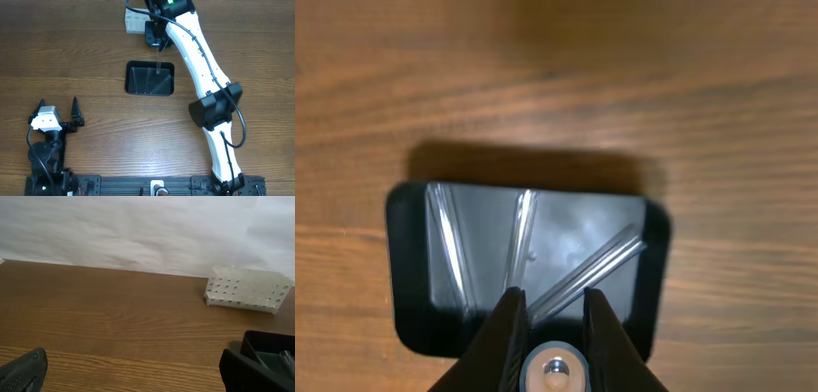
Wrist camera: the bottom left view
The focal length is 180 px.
**Question:** I'm about to grab the rack @ (246,289). How wide is it? Give it in centimetres.
**Answer:** 10.4 cm

**Question:** The rack @ (246,289) — depth? Give it in centimetres.
**Answer:** 44.1 cm

